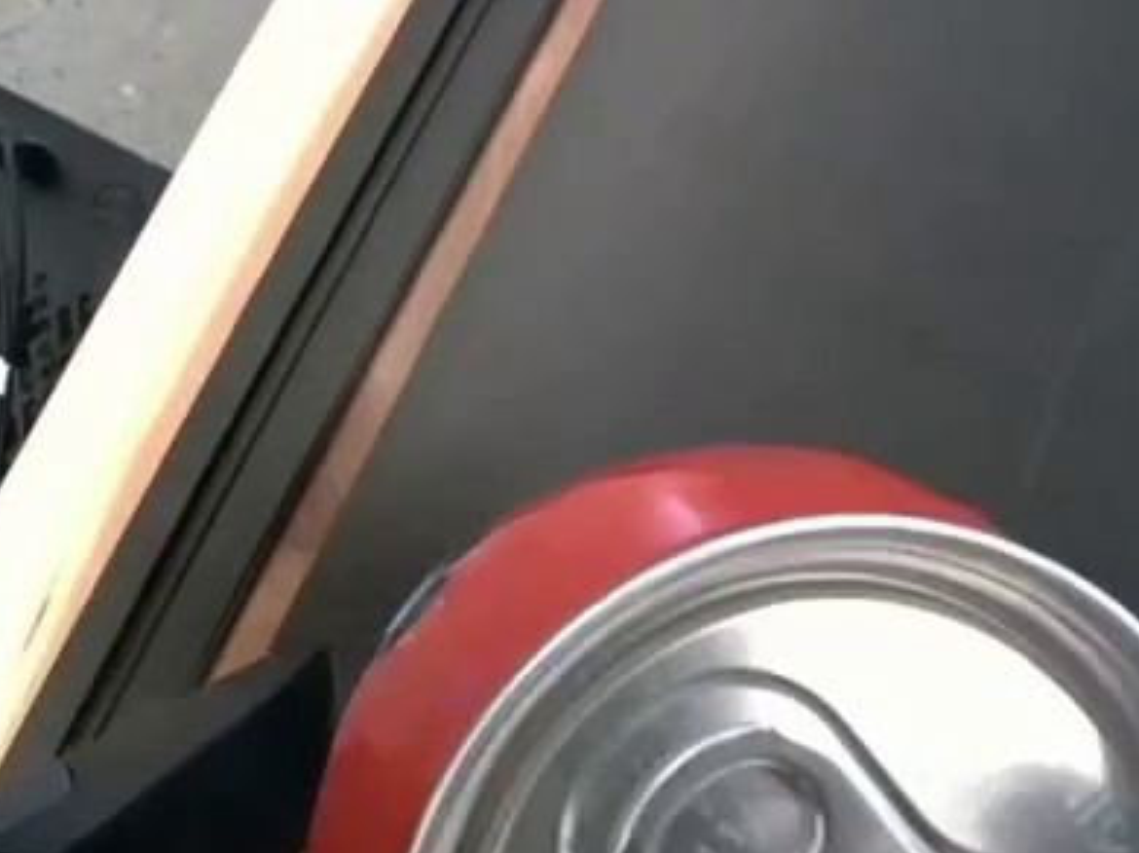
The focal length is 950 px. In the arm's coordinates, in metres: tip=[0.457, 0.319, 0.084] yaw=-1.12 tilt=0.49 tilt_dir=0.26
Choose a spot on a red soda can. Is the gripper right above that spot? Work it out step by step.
Red soda can: pixel (798, 725)
Going straight down, the gripper lands at: (658, 697)
Gap right in the image ≈ 0.003 m
Gap up in the image ≈ 0.000 m
Image right, in the arm's axes = (cos(yaw), sin(yaw)) = (cos(-1.12), sin(-1.12)) = (0.436, -0.900)
Image up, in the arm's axes = (-sin(yaw), cos(yaw)) = (0.900, 0.436)
Move = gap right × image right + gap up × image up = 0.003 × (0.436, -0.900) + 0.000 × (0.900, 0.436) = (0.001, -0.003) m
New position = tip + move = (0.457, 0.319) + (0.001, -0.003) = (0.458, 0.316) m
Length of the move = √(0.001² + (-0.003)²) = 0.003 m
Lined up (within 0.02 m)? 0.003 < 0.02, so yes
